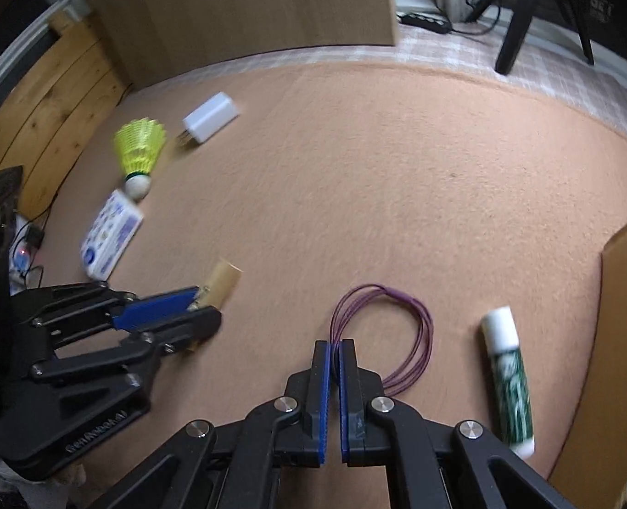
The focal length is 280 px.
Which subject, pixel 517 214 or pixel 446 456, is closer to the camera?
pixel 446 456

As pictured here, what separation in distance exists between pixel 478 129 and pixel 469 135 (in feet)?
0.03

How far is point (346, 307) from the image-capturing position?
14.1 centimetres

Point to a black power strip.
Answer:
(426, 22)

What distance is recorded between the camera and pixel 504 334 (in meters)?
0.10

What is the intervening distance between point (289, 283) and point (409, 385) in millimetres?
83

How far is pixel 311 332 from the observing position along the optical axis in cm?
14.2

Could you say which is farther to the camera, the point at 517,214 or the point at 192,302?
the point at 192,302

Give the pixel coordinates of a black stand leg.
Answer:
(516, 25)

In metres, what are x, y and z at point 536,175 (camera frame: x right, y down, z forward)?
(0.139, -0.054, 0.133)

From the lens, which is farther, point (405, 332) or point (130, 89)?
point (130, 89)

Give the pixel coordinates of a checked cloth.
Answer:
(562, 71)

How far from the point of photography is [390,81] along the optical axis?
0.20 metres

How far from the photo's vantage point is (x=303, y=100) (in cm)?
22.4

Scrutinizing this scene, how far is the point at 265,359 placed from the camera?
14.4 centimetres

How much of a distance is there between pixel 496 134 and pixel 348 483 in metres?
0.23

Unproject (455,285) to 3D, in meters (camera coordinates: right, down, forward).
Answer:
(0.070, 0.015, 0.128)

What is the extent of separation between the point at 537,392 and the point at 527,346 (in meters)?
0.02

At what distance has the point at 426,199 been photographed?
0.493 feet

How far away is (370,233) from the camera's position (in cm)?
15.3
